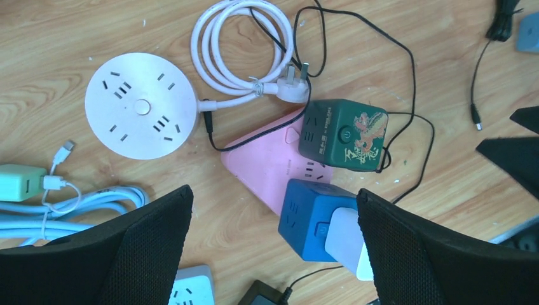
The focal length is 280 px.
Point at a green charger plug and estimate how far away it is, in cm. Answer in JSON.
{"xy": [345, 124], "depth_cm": 22.3}
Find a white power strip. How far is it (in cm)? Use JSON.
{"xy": [191, 292], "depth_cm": 28.9}
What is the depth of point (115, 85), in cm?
25.1
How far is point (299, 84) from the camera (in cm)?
28.1
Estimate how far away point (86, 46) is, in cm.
26.9
